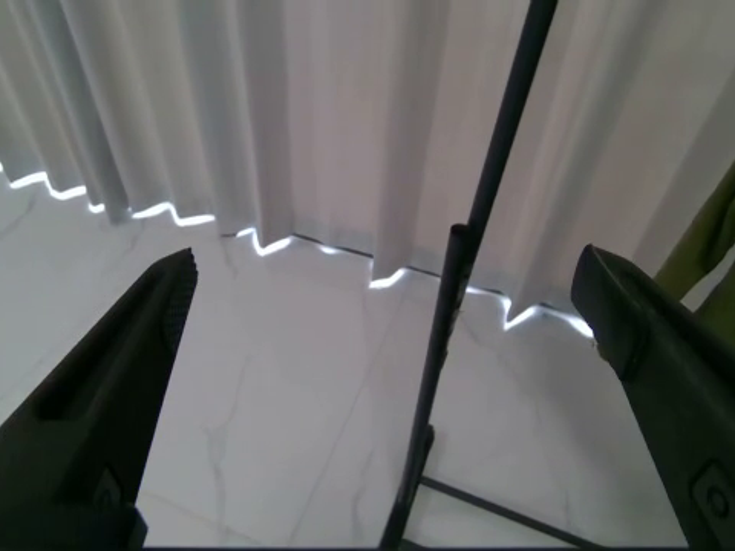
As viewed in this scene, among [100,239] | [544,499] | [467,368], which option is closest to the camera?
[544,499]

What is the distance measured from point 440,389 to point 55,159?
1506mm

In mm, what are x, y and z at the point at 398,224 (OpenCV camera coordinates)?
(86, -145, 1430)

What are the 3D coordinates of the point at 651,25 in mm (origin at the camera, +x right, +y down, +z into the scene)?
(528, -467, 946)

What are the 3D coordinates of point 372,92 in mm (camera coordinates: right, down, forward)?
(10, -432, 1181)

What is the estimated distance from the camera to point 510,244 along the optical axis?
1.376 metres

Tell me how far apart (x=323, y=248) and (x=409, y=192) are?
389 millimetres

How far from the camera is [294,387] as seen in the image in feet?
4.124

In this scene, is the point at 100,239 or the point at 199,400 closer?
the point at 199,400

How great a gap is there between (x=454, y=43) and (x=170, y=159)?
896 mm

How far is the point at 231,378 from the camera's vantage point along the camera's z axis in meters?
1.268

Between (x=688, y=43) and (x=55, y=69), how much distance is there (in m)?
1.528

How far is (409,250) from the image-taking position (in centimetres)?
152.2

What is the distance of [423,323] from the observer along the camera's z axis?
4.669 feet

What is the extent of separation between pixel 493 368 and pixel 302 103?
2.797 feet

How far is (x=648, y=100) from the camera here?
40.72 inches

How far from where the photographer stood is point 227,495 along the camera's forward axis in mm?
1056

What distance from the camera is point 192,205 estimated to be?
1.620 meters

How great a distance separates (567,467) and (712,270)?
669 mm

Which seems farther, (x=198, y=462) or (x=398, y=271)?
(x=398, y=271)

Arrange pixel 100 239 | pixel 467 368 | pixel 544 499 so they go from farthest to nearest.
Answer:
pixel 100 239 > pixel 467 368 > pixel 544 499

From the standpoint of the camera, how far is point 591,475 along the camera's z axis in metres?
1.124

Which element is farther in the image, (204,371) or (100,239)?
(100,239)
